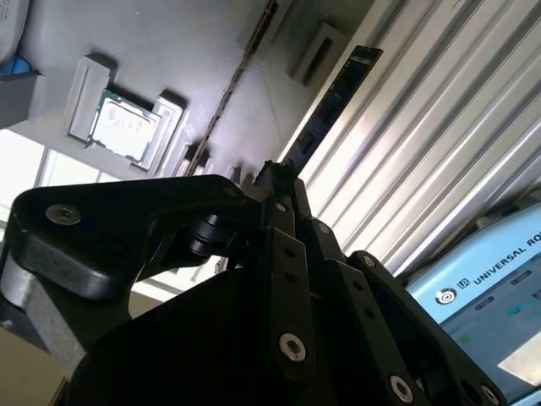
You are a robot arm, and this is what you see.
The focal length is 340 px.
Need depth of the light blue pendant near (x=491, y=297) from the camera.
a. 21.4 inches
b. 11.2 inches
b

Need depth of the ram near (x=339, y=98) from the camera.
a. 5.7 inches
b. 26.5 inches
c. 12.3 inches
a

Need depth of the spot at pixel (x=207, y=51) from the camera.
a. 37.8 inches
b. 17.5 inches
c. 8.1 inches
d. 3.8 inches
c

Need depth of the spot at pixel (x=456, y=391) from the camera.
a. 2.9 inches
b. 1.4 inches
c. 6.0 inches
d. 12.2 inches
a

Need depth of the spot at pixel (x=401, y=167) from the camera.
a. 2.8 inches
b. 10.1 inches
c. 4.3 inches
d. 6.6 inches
b

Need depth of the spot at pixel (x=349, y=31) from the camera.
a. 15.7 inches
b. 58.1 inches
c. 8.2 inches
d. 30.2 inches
c

